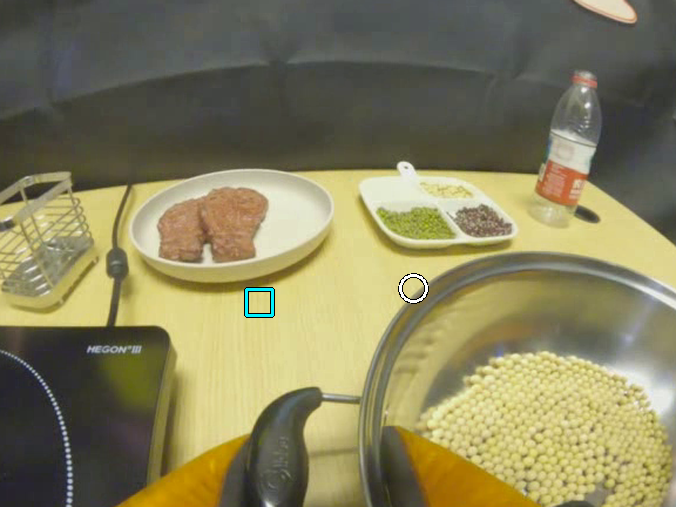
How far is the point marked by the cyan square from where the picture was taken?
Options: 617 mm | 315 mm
315 mm
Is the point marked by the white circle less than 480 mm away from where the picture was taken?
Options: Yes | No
Yes
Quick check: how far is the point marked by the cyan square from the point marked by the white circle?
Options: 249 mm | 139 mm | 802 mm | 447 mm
139 mm
